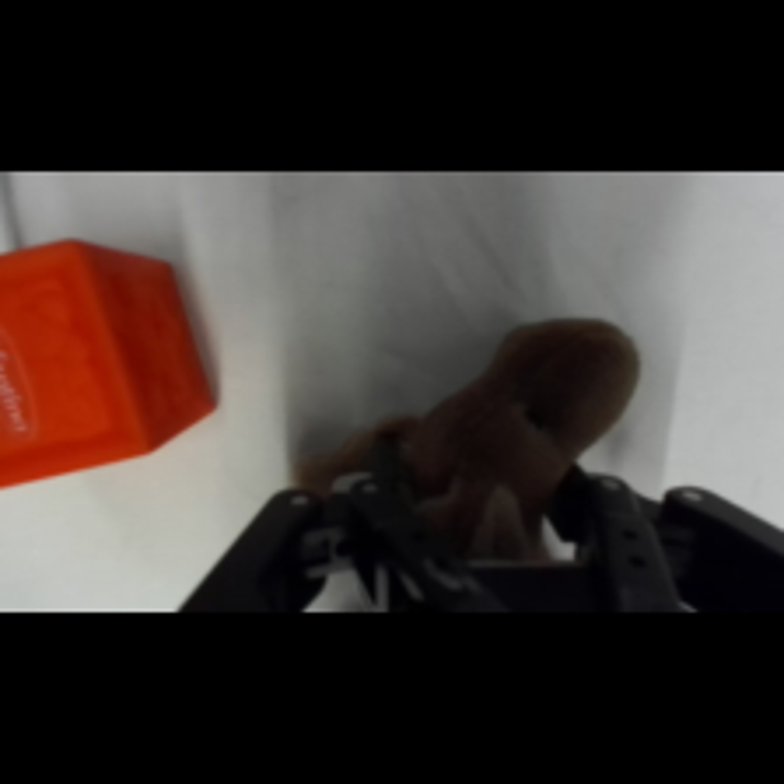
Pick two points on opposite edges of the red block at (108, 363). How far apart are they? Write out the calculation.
Actual size ~ 5.3 cm
Opposite edges: (108, 250), (108, 463)
Apparent size = 463 - 250 = 213 px
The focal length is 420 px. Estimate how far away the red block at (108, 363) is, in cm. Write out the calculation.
Depth = focal length * actual size / apparent size = 420 * 5.3 / 213 = 10.5 cm
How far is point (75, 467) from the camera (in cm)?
10.4
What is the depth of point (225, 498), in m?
0.160
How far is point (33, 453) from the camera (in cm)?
10.3
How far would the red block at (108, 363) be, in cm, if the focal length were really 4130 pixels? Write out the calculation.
Depth = focal length * actual size / apparent size = 4130 * 5.3 / 213 = 102.8 cm
